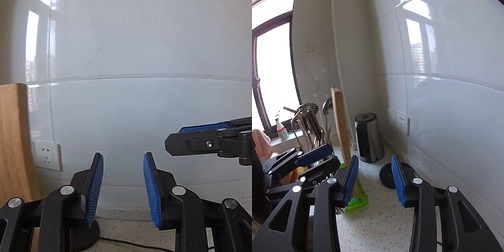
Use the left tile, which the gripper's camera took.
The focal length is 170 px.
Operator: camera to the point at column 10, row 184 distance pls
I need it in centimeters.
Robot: 17.4 cm
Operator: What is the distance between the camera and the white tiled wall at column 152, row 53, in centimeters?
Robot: 39.4 cm
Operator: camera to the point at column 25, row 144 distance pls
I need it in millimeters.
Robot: 167 mm
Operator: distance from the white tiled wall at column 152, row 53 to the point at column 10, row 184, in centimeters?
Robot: 39.3 cm
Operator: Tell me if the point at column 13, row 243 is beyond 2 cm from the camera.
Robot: Yes
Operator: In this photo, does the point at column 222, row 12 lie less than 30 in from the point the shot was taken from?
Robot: Yes
